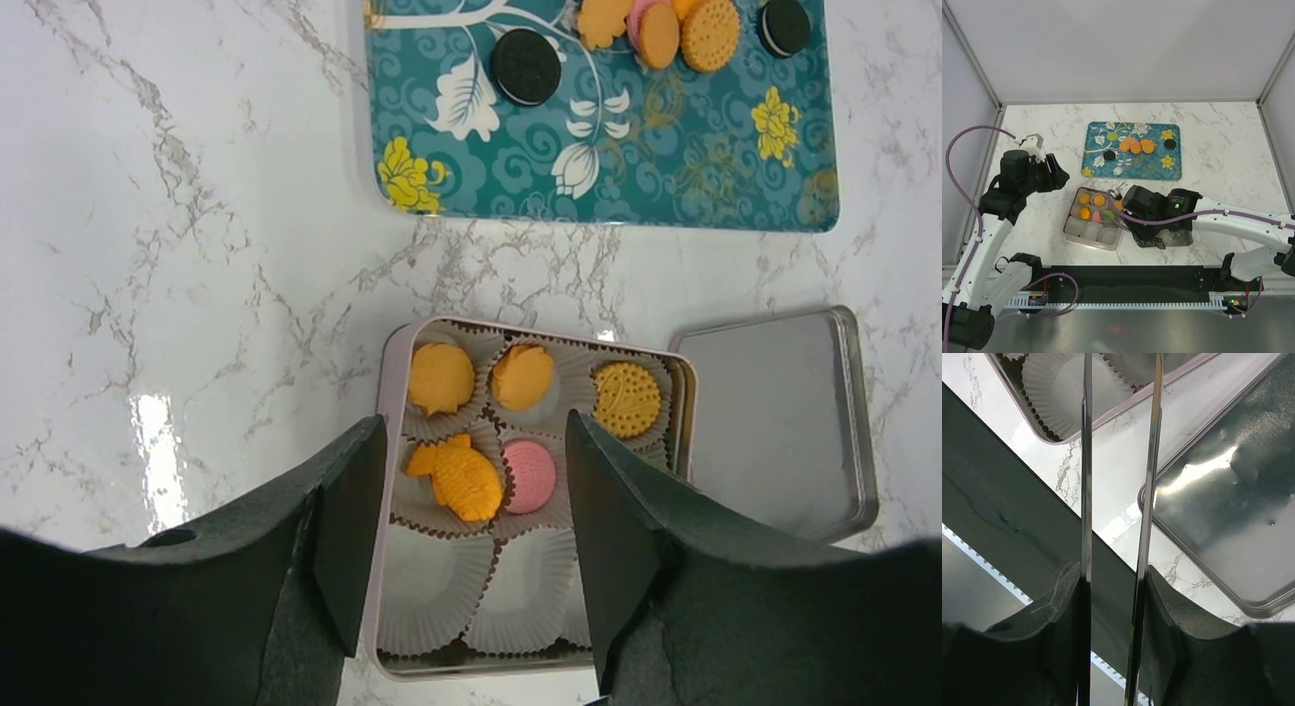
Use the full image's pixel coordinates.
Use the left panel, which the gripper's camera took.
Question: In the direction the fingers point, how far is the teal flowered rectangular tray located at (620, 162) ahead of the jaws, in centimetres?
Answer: Approximately 27.5 cm.

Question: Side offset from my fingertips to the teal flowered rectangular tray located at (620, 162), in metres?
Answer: For the teal flowered rectangular tray located at (620, 162): 0.100 m right.

